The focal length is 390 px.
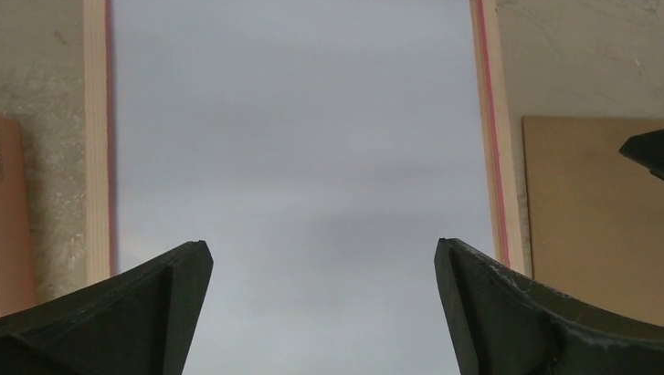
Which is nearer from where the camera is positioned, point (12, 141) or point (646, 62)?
point (12, 141)

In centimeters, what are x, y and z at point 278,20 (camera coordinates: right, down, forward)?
(-4.4, -13.8, 32.2)

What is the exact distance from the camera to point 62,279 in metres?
0.276

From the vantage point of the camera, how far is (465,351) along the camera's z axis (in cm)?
12.3

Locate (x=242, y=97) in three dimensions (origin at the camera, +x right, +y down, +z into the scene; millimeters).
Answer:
(-71, -71, 311)

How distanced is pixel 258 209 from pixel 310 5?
0.177 m

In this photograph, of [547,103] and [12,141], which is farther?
[547,103]

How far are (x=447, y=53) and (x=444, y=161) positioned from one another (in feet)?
0.329

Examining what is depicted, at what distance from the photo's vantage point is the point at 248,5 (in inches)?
12.50

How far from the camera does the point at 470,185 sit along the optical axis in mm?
345

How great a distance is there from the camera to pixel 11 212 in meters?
0.255

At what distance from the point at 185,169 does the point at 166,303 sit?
0.658ft

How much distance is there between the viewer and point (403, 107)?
1.109 feet

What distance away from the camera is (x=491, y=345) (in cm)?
10.1

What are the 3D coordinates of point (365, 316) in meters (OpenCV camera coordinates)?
(0.027, 0.104, 0.316)

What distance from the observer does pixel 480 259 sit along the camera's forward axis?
4.51 inches

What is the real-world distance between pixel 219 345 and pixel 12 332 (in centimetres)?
24.7

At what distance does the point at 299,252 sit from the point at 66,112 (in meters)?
0.198

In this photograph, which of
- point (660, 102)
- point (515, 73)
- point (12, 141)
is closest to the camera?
point (12, 141)

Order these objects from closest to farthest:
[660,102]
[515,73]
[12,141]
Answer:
1. [12,141]
2. [515,73]
3. [660,102]

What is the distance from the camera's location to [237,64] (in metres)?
0.312

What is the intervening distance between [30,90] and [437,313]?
353 millimetres

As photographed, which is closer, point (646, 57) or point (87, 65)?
point (87, 65)
